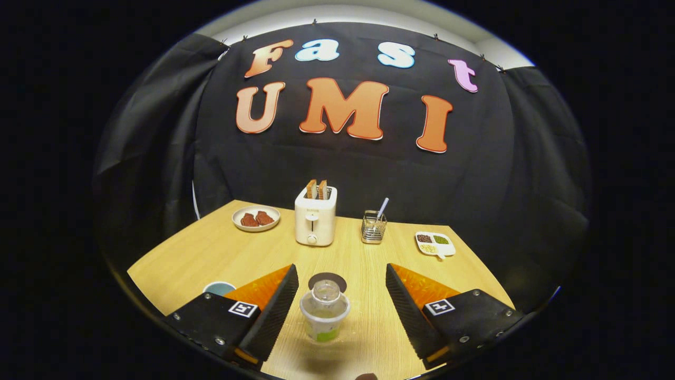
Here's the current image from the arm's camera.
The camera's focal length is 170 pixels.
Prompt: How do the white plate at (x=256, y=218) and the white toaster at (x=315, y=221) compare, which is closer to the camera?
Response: The white toaster.

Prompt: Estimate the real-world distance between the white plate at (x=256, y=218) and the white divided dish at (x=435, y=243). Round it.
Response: 66 cm.

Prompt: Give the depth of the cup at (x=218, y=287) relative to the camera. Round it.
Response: 21 cm.

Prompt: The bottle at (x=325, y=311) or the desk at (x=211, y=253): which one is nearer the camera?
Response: The bottle.

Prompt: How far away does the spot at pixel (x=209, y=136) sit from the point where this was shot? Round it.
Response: 75 cm.

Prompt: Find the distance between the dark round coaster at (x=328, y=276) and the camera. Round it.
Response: 36 cm.

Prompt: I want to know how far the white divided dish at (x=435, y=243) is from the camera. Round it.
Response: 53 cm.

